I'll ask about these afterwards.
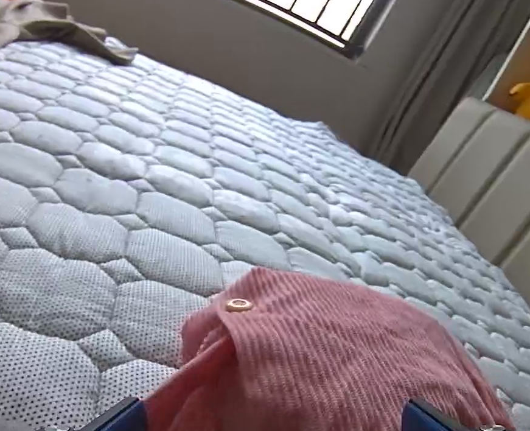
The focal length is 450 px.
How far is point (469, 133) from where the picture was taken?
112.0 cm
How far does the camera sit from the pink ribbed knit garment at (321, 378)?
15.1 cm
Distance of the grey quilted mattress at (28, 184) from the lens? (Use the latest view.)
31.3 cm
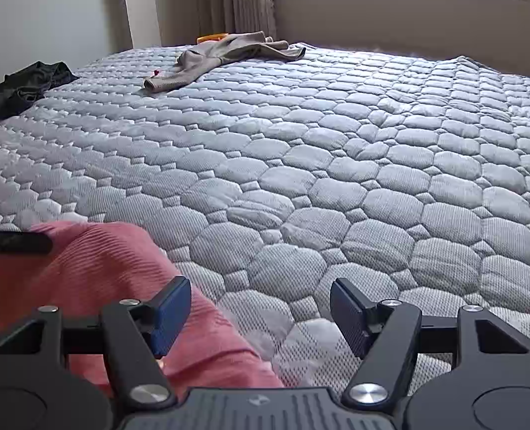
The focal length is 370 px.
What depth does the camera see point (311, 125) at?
60.8 cm
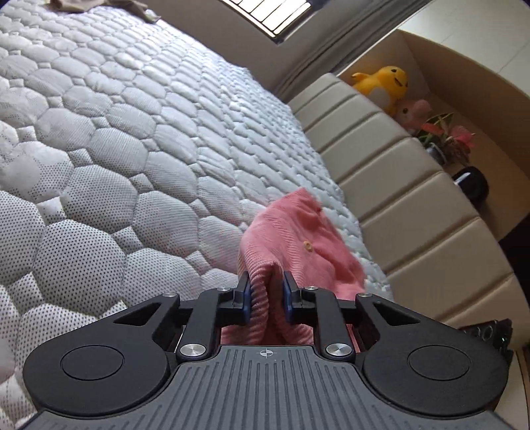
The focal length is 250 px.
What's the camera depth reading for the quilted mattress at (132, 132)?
25.2 cm
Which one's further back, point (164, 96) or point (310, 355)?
point (164, 96)
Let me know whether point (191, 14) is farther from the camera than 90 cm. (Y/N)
Y
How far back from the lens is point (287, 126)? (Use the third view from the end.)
102.3 cm
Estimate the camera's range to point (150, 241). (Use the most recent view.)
19.2 cm
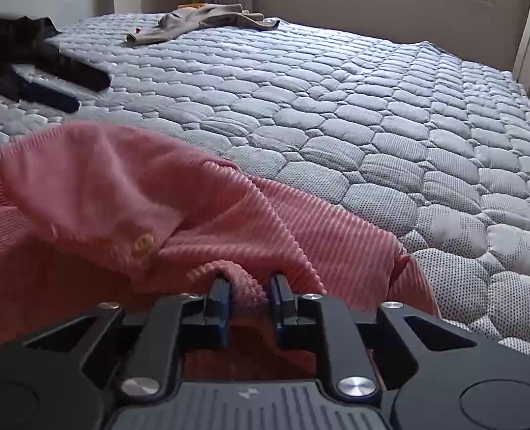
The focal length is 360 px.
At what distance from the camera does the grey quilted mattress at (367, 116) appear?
49.5 cm
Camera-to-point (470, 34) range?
156.8 cm
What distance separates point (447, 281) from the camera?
24.4 cm
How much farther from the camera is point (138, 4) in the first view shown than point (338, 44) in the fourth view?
75.9 cm
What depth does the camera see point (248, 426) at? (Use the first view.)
13.8 cm
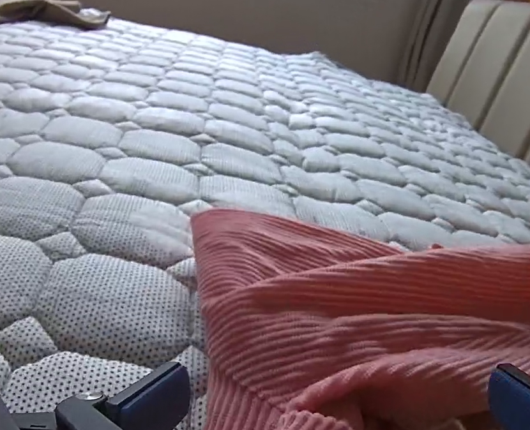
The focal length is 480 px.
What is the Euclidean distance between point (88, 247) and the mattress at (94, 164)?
10.8 cm
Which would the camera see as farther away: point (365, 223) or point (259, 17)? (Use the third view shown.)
point (259, 17)
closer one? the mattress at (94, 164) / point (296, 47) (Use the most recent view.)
the mattress at (94, 164)
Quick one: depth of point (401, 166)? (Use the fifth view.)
50.4 cm
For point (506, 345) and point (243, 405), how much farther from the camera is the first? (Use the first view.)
34.1 cm
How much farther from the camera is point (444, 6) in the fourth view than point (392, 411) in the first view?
142.5 cm
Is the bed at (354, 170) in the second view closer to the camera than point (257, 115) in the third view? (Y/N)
Y
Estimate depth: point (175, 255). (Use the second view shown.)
36.0 cm
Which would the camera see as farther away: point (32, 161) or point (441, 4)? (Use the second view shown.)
point (441, 4)
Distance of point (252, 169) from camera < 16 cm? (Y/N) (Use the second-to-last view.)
N
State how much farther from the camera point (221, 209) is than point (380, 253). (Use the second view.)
8.5 cm
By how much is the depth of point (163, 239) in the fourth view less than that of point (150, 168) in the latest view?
19.3 cm
